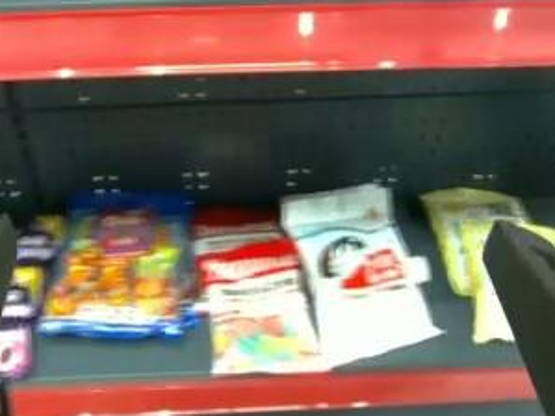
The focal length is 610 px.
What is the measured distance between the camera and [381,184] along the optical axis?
0.873 meters

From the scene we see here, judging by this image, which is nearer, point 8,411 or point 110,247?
point 8,411

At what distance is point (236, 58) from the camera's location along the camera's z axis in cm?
38.3

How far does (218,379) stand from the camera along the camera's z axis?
64.1 centimetres

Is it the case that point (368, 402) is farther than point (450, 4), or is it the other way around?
point (368, 402)

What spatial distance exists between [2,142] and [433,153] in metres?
0.568

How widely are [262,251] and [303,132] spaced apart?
0.174m

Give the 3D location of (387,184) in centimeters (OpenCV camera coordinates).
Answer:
(15.0, -3.0, 87.5)

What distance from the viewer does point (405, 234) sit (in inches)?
32.93

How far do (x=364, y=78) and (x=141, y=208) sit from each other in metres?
0.323

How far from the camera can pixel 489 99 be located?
32.02 inches

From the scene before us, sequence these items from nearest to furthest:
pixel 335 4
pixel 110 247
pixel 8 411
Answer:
pixel 335 4
pixel 8 411
pixel 110 247

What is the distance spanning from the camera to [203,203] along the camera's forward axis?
0.848 meters

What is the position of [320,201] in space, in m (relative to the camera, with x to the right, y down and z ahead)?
(0.052, -0.006, 0.777)

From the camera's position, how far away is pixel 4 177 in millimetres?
778

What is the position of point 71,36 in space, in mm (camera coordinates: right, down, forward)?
(-127, -105, 369)

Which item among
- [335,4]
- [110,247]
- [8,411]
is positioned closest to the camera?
[335,4]

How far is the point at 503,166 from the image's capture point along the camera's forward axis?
0.883 m

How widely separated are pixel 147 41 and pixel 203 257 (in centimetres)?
39.5

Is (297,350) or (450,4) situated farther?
(297,350)

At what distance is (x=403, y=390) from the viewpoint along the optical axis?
2.243 ft

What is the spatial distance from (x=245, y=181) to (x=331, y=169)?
118 mm

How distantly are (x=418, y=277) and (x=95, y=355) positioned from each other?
393mm
